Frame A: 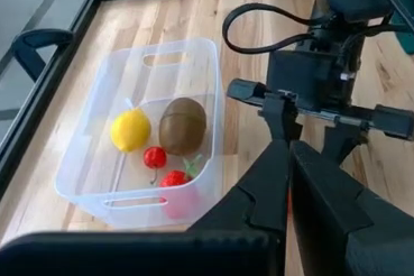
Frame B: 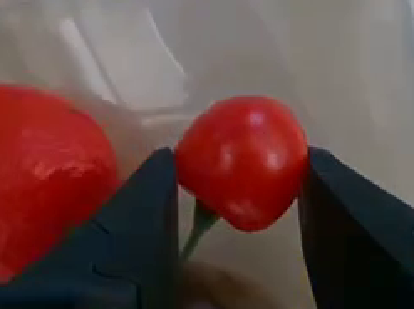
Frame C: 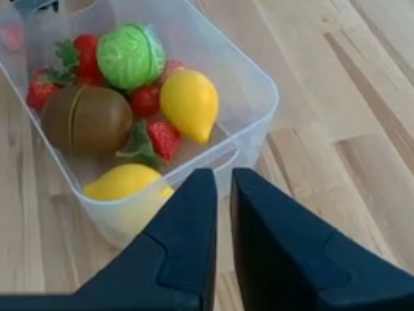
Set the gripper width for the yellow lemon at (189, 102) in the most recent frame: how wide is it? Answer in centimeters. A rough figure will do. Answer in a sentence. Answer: The span of the yellow lemon at (189, 102) in the most recent frame from edge to edge is 4 cm.
